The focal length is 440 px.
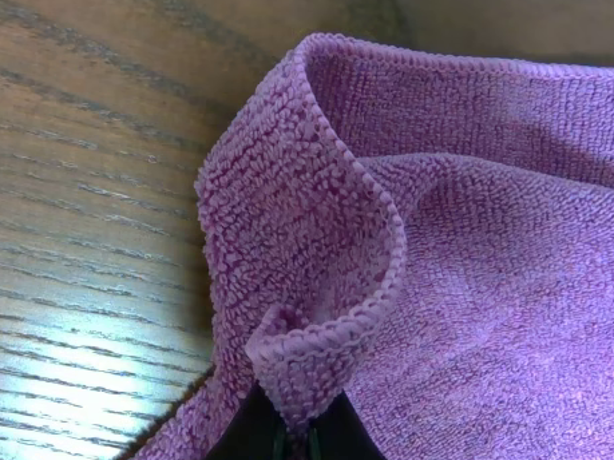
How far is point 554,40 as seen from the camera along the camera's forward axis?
0.13 metres

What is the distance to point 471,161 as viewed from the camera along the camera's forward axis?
0.12m

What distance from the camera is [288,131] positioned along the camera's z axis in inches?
3.55

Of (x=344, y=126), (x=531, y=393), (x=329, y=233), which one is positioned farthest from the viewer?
(x=531, y=393)

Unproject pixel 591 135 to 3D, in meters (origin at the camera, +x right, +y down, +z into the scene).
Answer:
(0.084, -0.028, 0.129)

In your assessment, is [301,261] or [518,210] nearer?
[301,261]

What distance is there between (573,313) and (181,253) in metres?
0.12

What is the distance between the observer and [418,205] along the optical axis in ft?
0.39

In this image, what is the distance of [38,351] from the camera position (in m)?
0.12

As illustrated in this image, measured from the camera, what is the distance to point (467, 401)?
5.22 inches

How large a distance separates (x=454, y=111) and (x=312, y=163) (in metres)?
0.05

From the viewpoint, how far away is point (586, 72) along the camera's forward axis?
0.12 metres

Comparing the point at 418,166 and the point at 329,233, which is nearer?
the point at 329,233

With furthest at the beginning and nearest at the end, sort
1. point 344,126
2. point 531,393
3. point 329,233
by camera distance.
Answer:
point 531,393
point 344,126
point 329,233

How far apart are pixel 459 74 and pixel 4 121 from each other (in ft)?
0.39

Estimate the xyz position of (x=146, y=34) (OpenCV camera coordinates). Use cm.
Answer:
(-4.2, -5.1, 11.1)

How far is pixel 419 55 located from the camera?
0.374ft

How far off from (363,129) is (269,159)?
0.112 feet

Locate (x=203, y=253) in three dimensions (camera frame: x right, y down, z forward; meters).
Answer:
(-0.029, 0.006, 0.120)

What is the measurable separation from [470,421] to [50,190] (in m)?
0.14

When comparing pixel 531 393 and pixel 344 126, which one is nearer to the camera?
pixel 344 126

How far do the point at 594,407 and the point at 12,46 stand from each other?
7.86 inches

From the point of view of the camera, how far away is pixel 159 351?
12.2cm
